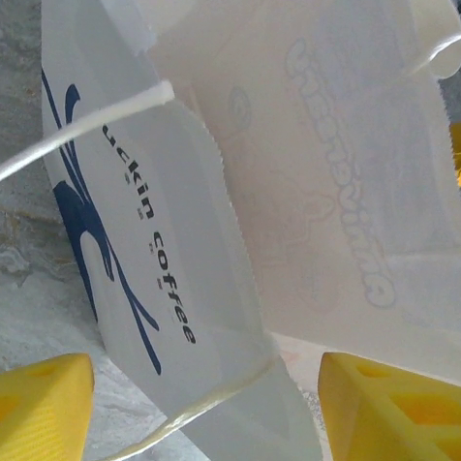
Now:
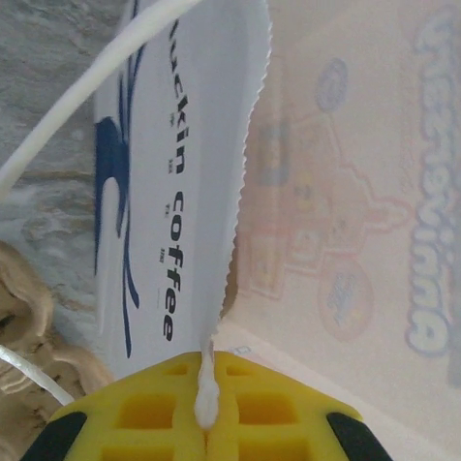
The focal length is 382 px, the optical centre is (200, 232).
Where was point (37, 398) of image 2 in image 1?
out of view
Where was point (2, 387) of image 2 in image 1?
out of view
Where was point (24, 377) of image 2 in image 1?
out of view
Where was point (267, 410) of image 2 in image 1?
on the gripper
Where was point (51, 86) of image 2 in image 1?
out of view
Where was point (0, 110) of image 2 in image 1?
out of view
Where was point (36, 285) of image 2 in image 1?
out of view
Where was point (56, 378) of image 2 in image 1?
out of view
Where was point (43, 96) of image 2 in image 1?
out of view
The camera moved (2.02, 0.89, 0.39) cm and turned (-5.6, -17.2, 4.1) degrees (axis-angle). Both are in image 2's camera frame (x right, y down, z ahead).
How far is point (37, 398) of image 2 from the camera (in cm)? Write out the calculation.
In image 1: out of view, so can't triangulate
Estimated depth ~ 31.4 cm
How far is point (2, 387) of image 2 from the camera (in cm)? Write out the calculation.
In image 1: out of view, so can't triangulate
Estimated depth ~ 30.0 cm
